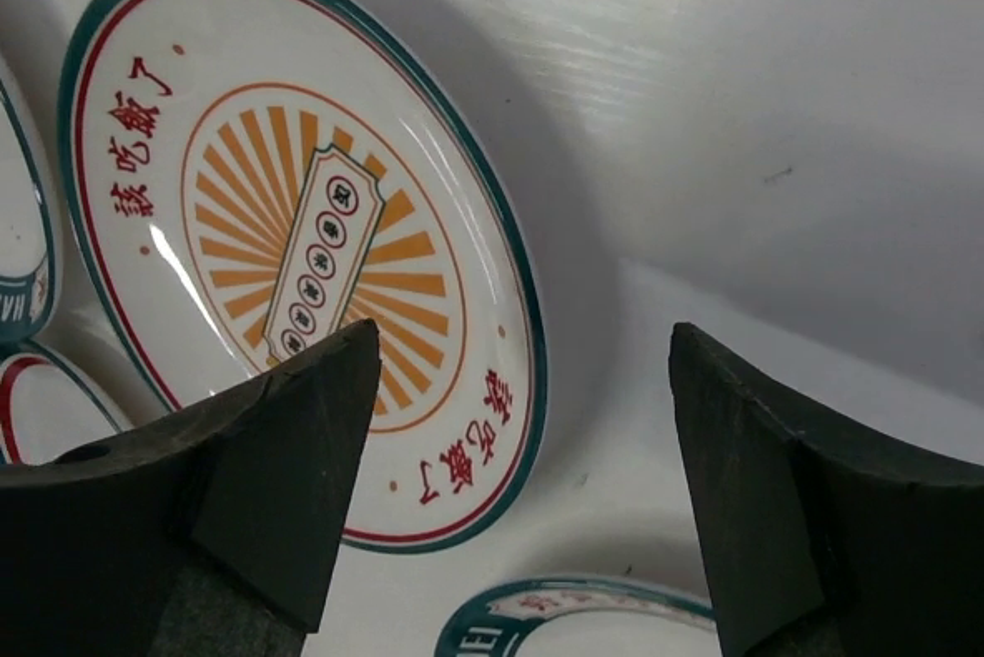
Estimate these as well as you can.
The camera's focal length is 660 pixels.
1. Is the lettered plate at (54, 408) less than 21 inches from where the fingers end? Return a boolean.
True
